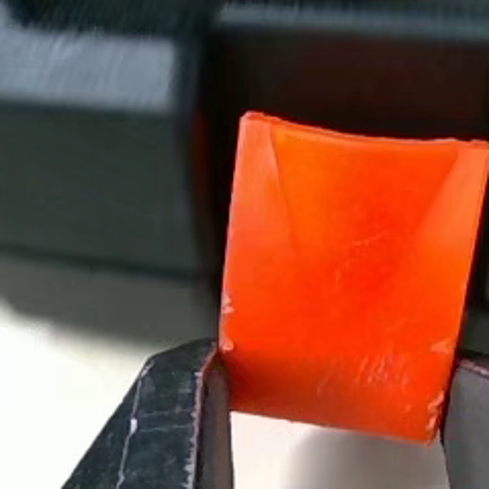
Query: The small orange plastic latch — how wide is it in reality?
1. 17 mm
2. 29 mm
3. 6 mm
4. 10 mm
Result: 2
